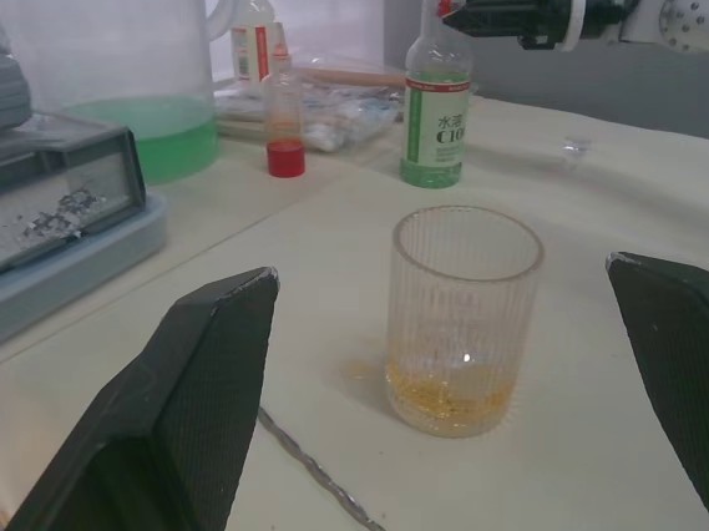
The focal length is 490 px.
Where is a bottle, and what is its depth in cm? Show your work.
Position in the image: (439, 57)
Endpoints: (408, 75), (469, 78)
Apparent size = √((469 - 408)² + (78 - 75)²) = 61 px
Physical size ≈ 5.6 cm
Distance = focal length × physical size / apparent size = 490 × 5.6 / 61 = 45.0 cm
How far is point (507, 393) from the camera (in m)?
0.245
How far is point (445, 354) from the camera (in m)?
0.221
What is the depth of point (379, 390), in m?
0.263
